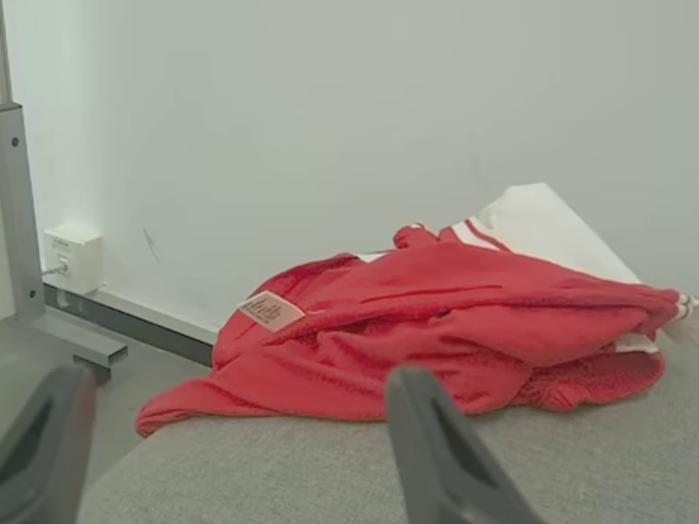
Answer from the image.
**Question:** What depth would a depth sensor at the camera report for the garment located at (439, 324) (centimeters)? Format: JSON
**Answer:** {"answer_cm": 36.4}

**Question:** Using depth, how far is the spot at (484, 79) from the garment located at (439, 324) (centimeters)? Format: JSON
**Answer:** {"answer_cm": 46.5}

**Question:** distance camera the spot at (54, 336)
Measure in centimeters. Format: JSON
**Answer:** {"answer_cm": 97.3}

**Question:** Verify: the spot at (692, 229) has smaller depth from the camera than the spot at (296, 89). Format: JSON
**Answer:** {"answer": true}

